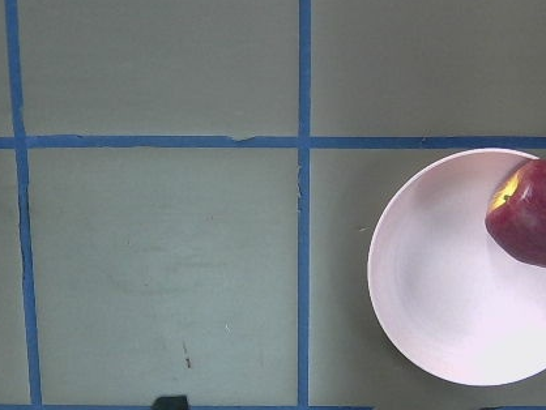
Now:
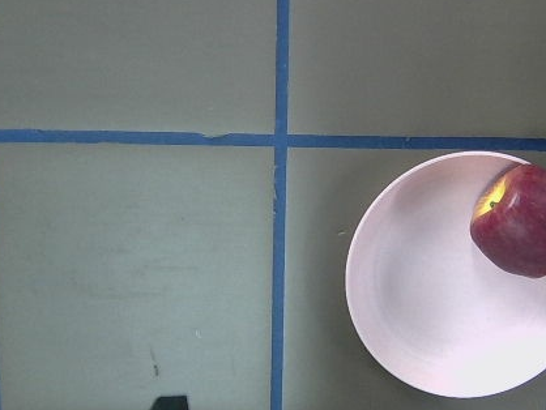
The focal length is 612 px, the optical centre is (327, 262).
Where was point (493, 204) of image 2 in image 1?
[506, 197]
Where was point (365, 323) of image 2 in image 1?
[386, 314]
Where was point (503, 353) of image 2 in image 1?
[520, 342]
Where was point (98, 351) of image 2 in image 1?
[133, 345]
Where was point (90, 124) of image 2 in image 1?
[127, 130]
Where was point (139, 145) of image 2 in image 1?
[172, 149]
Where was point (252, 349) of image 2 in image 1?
[279, 341]
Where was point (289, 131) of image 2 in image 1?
[312, 133]
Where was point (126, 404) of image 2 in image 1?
[159, 395]
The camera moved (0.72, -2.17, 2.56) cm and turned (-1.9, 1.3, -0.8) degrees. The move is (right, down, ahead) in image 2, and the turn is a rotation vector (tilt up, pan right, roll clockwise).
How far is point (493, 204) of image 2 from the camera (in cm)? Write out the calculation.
In image 1: (506, 197)
Lens distortion: small
With the camera's turn undone = (506, 197) rotated by (1.9, -1.3, 0.8) degrees = (493, 179)
Disparity in y = 179 - 204 = -25 px
Pixels from centre = 179 - 262 = -83 px
Depth = (focal length * move down - pixels from centre * move ahead) / disparity = (612 * (-2.17) - (-83) * 2.56) / (-25) = (-1328.04 - (-212.48)) / (-25) = -1115.56 / (-25) = 44.6 cm
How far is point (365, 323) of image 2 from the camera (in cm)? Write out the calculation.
In image 1: (386, 314)
Lens distortion: small
With the camera's turn undone = (386, 314) rotated by (1.9, -1.3, 0.8) degrees = (371, 294)
Disparity in y = 294 - 323 = -29 px
Pixels from centre = 294 - 262 = 32 px
Depth = (focal length * move down - pixels from centre * move ahead) / disparity = (612 * (-2.17) - 32 * 2.56) / (-29) = (-1328.04 - 81.92) / (-29) = -1409.96 / (-29) = 48.6 cm
